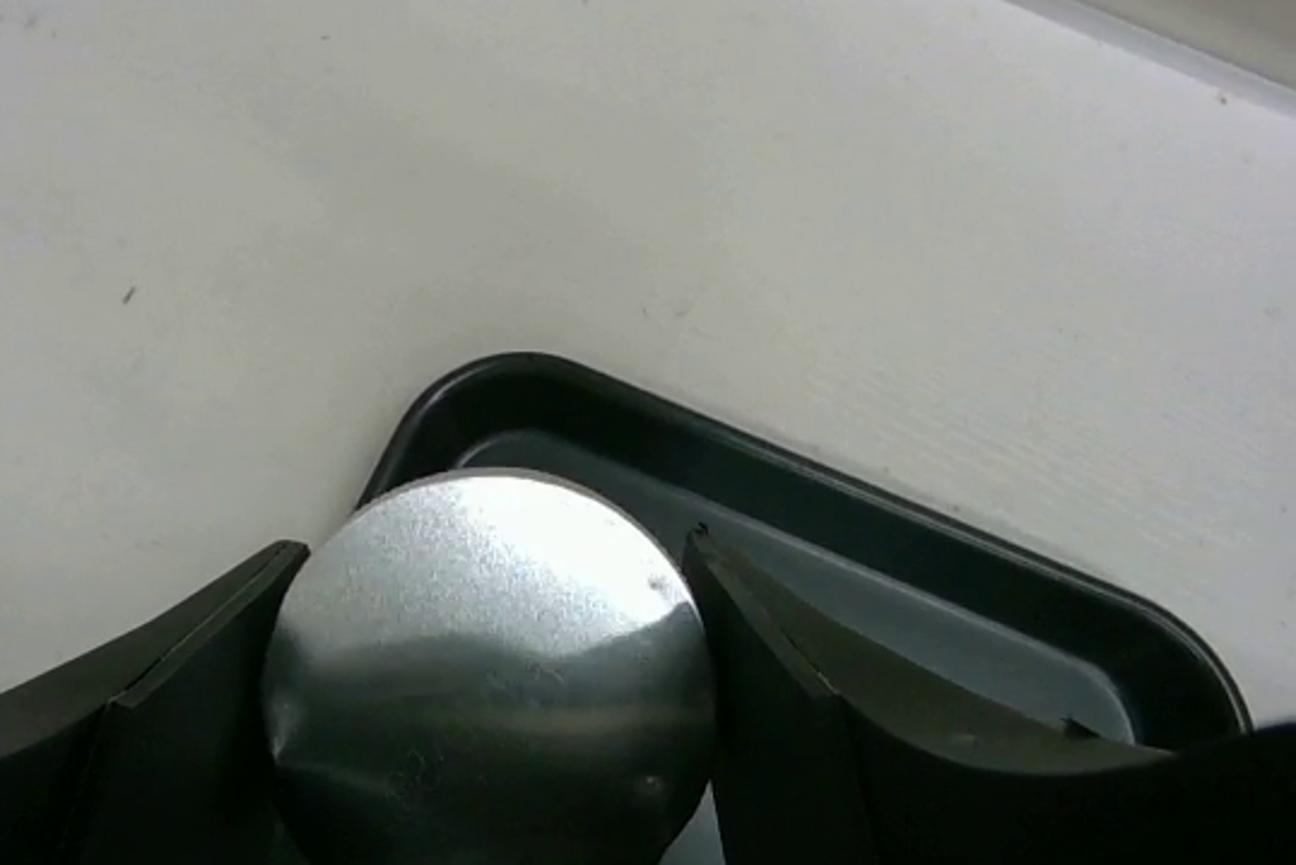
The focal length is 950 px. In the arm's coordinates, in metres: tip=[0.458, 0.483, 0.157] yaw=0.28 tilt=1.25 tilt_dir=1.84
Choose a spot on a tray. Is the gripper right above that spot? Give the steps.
Tray: at (1020, 627)
Going straight down, the gripper lands at: (497, 560)
Error right in the picture ≈ 0.149 m
Error up in the picture ≈ 0.011 m (measured in the arm's xy plane; from this camera angle, the point appears below the landing spot)
Picture right, in the arm's axes = (cos(yaw), sin(yaw)) = (cos(0.28), sin(0.28)) = (0.961, 0.276)
Picture up, in the arm's axes = (-sin(yaw), cos(yaw)) = (-0.276, 0.961)
Move = error right · picture right + error up · picture up = 0.149 · (0.961, 0.276) + 0.011 · (-0.276, 0.961) = (0.140, 0.052) m
New position = tip + move = (0.458, 0.483) + (0.140, 0.052) = (0.598, 0.535) m
Length of the move = √(0.140² + 0.052²) = 0.149 m
Lined up (within 0.02 m)? 0.149 ≥ 0.02, so no
